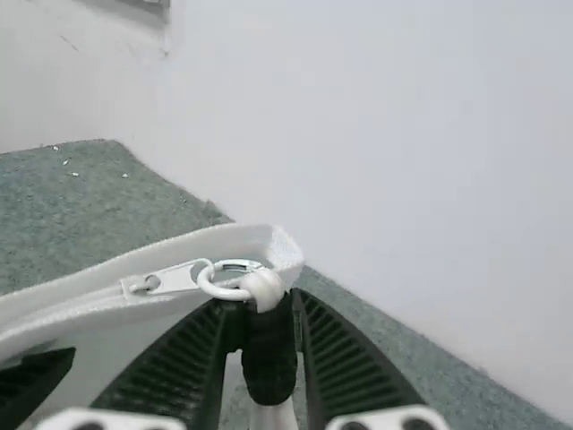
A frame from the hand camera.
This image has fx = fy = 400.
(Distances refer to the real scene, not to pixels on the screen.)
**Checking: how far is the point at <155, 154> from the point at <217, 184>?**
about 0.130 meters

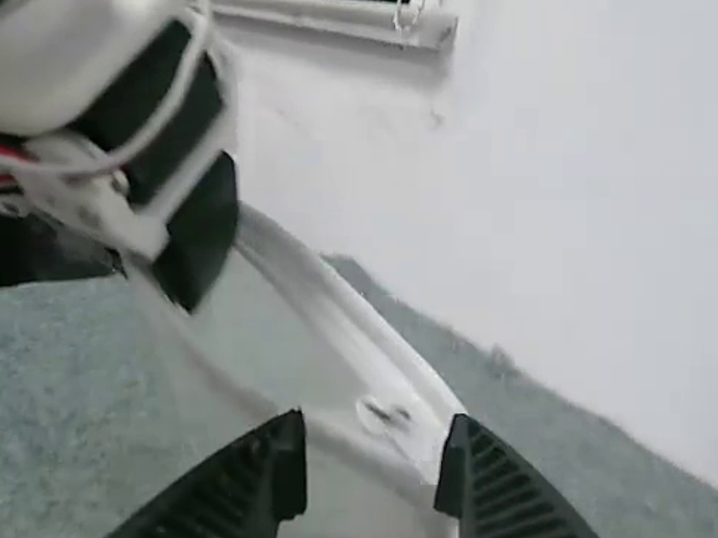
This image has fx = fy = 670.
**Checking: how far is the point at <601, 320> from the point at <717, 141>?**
about 0.153 meters

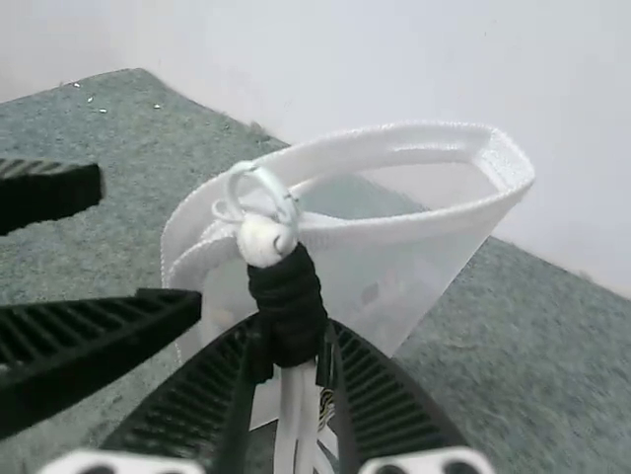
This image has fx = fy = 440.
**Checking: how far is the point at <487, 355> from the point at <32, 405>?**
about 0.343 meters

